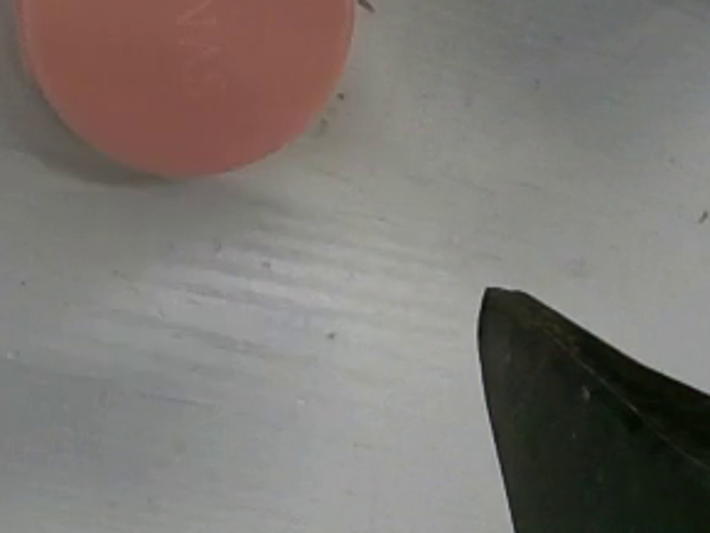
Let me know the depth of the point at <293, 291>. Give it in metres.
0.196 metres.
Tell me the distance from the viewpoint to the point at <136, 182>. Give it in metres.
0.176 metres.
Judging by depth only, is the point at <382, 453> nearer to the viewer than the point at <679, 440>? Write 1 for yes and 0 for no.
0
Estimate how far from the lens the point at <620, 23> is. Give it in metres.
0.200 metres.
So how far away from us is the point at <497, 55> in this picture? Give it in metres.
0.193 metres.
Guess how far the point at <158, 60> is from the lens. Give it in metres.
0.154 metres.
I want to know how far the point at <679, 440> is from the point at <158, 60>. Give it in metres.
0.101 metres.
